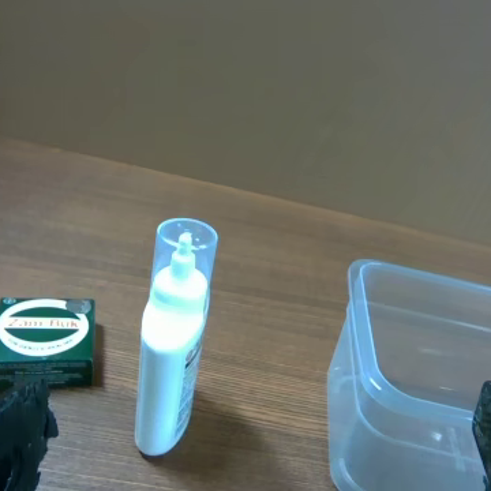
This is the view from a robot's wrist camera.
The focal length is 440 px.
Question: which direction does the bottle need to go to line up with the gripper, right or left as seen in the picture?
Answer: Right

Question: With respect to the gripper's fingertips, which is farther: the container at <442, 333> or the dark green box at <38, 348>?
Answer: The container

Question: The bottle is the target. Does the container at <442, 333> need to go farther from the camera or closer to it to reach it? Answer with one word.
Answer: Closer

